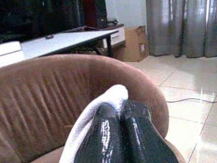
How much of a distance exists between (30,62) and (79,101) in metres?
0.264

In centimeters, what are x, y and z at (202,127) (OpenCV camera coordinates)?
(64.8, 31.8, 137.4)

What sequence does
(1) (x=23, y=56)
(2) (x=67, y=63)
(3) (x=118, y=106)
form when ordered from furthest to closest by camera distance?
(1) (x=23, y=56)
(2) (x=67, y=63)
(3) (x=118, y=106)

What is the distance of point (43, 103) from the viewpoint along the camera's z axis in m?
0.768

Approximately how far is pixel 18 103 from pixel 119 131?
742mm

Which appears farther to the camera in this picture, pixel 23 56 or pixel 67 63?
pixel 23 56

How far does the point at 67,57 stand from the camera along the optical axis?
0.867m

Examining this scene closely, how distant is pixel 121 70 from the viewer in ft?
2.614

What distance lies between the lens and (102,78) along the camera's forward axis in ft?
2.662

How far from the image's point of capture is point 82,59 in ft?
2.830

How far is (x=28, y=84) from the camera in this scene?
0.768m

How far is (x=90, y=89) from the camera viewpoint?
0.820 meters

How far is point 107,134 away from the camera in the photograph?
66 millimetres

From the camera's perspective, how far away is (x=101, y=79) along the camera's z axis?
31.97 inches

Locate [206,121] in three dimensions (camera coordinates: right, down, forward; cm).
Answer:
(70.2, 28.8, 142.5)

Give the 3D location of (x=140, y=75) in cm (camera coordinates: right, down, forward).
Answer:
(12.4, -2.0, 77.6)

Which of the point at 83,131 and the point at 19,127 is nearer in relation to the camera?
the point at 83,131

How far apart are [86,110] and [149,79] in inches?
27.30

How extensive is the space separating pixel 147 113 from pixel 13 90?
75.0 cm

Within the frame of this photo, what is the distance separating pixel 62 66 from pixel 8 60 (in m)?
0.502

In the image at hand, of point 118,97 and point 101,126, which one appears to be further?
point 118,97

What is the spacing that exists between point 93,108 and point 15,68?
787 mm

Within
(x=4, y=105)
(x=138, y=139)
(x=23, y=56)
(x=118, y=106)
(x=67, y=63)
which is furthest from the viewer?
(x=23, y=56)
